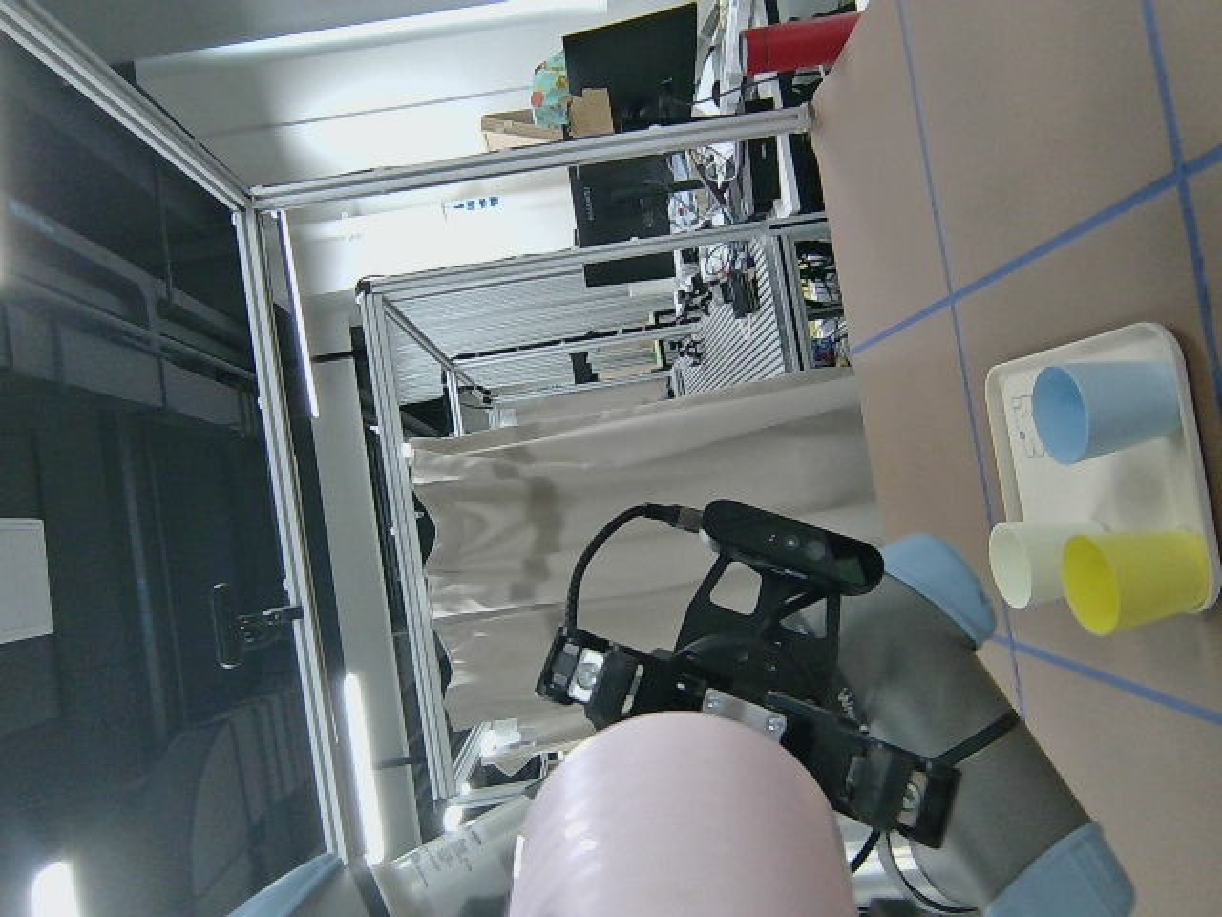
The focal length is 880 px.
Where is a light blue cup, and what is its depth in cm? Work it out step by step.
Pixel: (1096, 409)
Edge pixels: (1104, 361), (1108, 451)
Apparent span = √((1108 - 1104)² + (451 - 361)²) = 90 px
Physical span ≈ 6.7 cm
Distance = focal length · physical span / apparent span = 880 · 6.7 / 90 = 65.5 cm
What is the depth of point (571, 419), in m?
2.02
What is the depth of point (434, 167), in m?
1.42
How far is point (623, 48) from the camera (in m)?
2.09
